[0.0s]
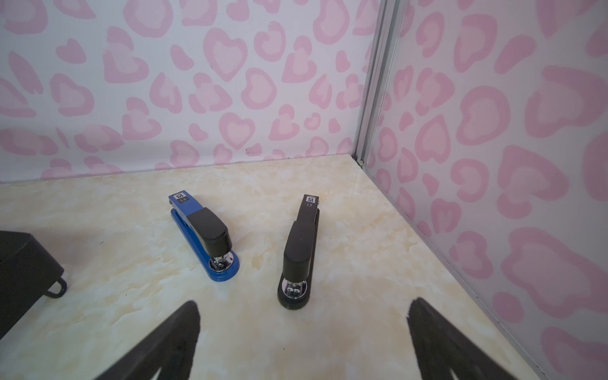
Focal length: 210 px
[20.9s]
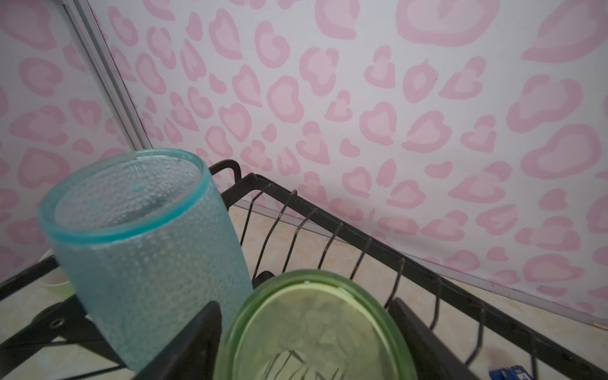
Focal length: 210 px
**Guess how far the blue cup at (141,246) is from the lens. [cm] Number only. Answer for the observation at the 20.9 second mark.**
7.3

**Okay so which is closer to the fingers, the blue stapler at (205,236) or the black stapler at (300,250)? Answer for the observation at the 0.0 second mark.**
black stapler

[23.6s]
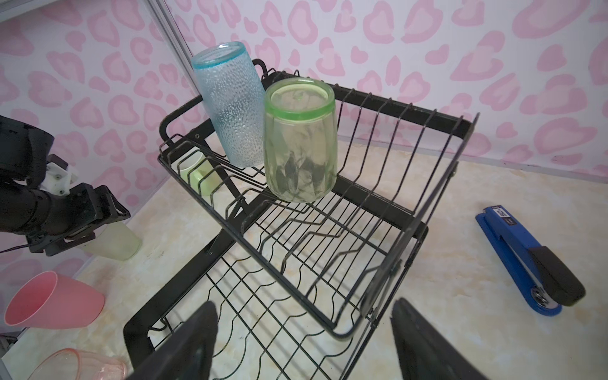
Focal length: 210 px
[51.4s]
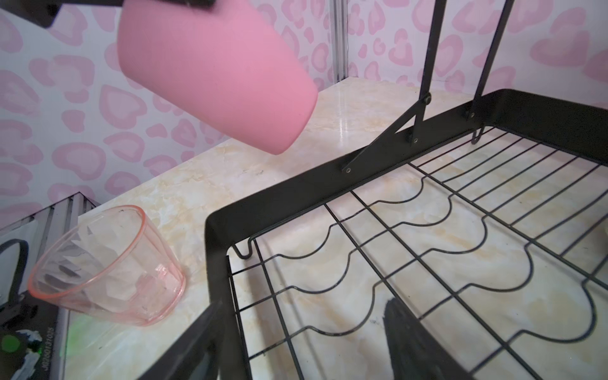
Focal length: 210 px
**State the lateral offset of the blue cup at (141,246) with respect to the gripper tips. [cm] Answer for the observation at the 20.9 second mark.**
5.4 left

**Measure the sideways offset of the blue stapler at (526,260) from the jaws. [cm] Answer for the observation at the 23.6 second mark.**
32.1 right

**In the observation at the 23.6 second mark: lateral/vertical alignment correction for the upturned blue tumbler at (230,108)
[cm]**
7.4 left / 5.9 up

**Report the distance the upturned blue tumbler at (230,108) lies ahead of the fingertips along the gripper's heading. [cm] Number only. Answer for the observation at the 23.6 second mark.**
18.0

